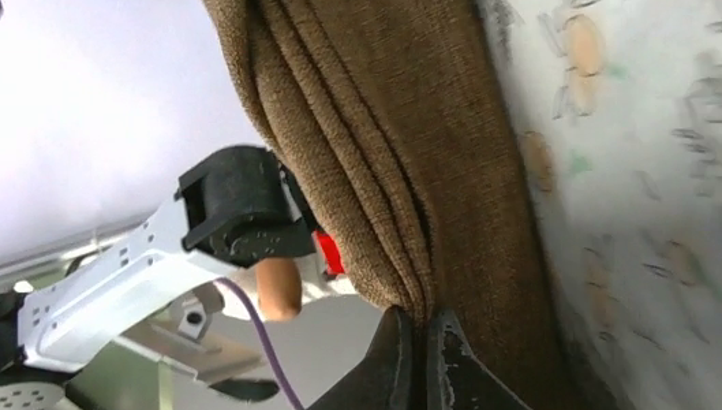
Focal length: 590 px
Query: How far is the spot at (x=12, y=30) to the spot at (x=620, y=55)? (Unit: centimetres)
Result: 69.1 cm
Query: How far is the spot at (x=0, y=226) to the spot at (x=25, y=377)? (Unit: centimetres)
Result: 36.4 cm
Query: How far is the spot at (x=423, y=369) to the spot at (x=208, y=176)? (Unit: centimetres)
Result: 37.9 cm
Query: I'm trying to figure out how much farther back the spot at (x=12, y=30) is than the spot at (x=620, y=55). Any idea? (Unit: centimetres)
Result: 54.9 cm
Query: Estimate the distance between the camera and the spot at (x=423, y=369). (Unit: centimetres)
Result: 10.8 cm
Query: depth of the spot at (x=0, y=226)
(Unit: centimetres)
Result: 79.7 cm
